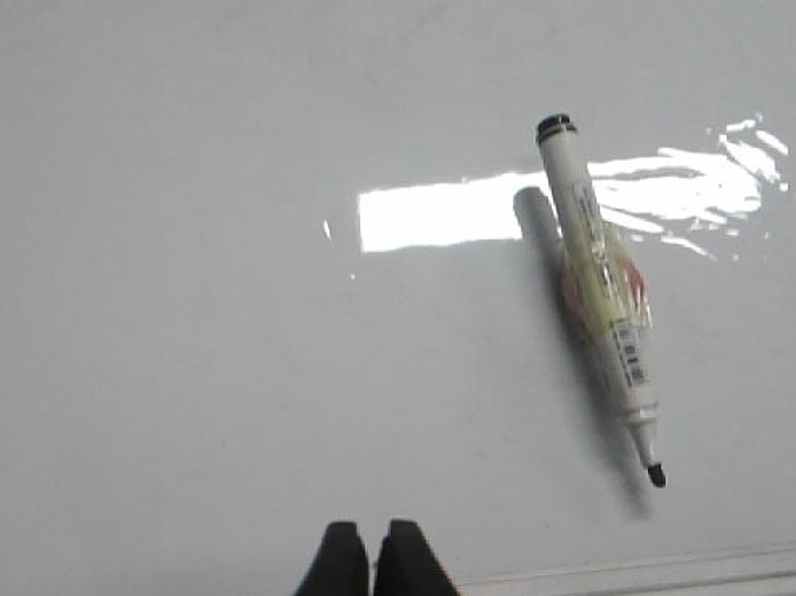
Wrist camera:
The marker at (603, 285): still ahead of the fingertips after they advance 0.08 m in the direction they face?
yes
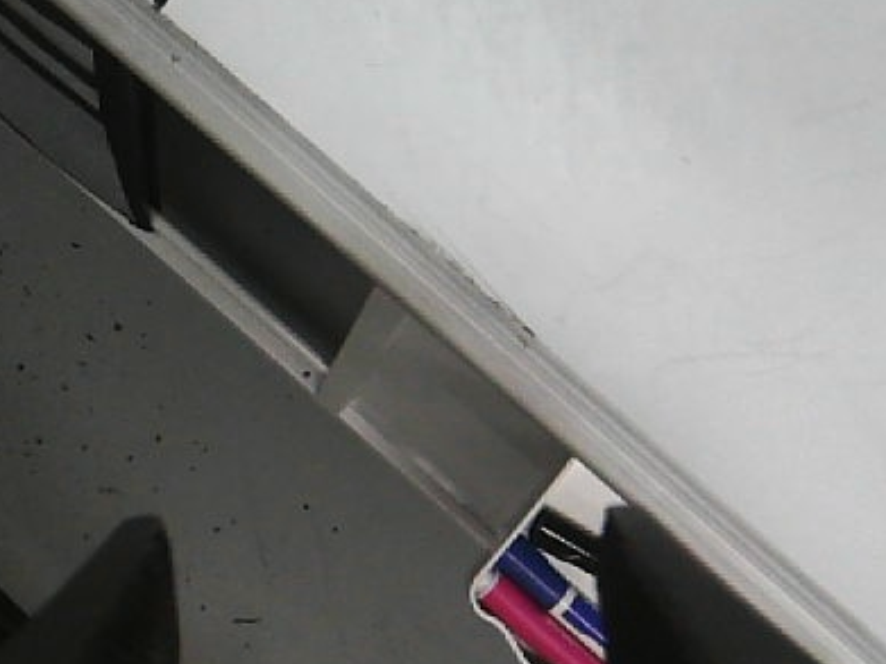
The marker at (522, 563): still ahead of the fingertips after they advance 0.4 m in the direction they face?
no
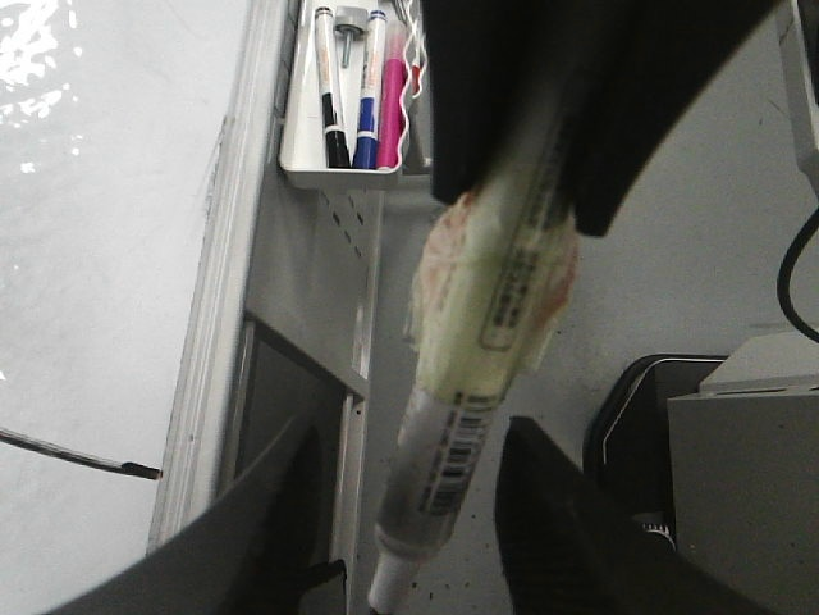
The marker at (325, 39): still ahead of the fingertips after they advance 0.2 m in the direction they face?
yes
